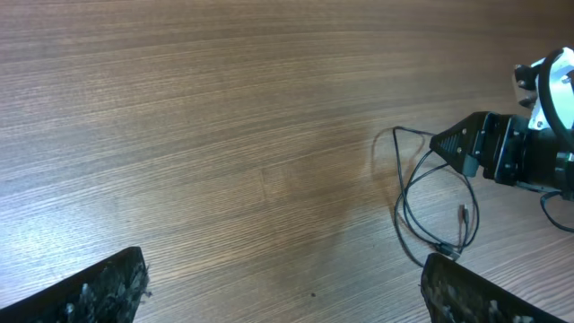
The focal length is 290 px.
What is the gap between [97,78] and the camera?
33.4cm

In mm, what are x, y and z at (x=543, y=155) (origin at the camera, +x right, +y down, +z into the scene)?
(232, -6, 260)

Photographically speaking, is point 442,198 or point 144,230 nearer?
point 144,230

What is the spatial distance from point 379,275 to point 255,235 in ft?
0.573

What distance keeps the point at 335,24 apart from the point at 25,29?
1.300 ft

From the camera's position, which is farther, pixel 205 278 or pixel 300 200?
pixel 300 200

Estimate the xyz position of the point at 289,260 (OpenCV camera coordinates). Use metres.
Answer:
(0.002, 0.119, 0.351)

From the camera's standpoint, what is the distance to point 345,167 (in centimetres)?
40.1

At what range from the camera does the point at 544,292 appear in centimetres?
45.4

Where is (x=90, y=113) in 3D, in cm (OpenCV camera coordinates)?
(-22.2, -5.5, 32.4)

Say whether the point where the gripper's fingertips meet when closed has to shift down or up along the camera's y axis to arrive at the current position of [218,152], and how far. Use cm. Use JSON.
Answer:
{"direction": "up", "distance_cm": 4.5}

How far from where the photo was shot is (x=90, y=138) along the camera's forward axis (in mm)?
318

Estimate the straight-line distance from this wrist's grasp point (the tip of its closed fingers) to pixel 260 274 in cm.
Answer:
26.3

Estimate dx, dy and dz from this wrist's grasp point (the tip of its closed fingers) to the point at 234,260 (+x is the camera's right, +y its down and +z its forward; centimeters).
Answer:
(-6.0, 7.9, 23.8)

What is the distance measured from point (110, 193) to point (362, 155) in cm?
31.7

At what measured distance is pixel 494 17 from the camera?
0.573 metres

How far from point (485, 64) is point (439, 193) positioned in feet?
0.935

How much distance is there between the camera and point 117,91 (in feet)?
1.107

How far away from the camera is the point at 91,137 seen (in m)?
0.318

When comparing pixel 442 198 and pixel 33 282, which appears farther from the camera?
pixel 442 198

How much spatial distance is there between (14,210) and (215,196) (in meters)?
0.194

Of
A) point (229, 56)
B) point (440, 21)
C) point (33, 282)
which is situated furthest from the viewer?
point (440, 21)

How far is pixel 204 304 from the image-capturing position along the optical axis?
0.314 meters

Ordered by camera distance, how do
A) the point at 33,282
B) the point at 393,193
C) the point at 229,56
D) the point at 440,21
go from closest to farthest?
the point at 33,282, the point at 229,56, the point at 393,193, the point at 440,21

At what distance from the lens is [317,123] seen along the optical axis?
403mm

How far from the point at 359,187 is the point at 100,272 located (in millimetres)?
358

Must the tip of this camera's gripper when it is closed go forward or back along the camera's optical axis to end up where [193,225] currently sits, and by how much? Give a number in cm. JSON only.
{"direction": "forward", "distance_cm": 23.4}
